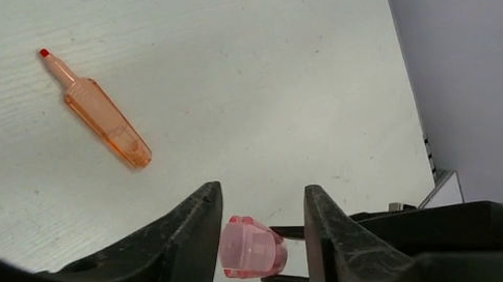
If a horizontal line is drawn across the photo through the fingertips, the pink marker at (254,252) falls below it.
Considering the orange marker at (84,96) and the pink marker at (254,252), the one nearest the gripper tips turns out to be the pink marker.
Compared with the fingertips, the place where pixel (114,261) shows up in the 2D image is lower.
